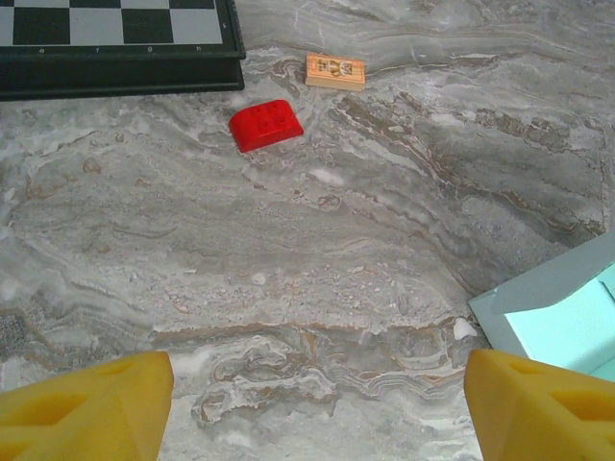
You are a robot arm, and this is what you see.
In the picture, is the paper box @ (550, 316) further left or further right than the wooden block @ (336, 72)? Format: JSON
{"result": "right"}
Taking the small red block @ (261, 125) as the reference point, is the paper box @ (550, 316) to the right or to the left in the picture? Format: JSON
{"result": "right"}
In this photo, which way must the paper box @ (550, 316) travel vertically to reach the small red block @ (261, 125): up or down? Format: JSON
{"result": "up"}
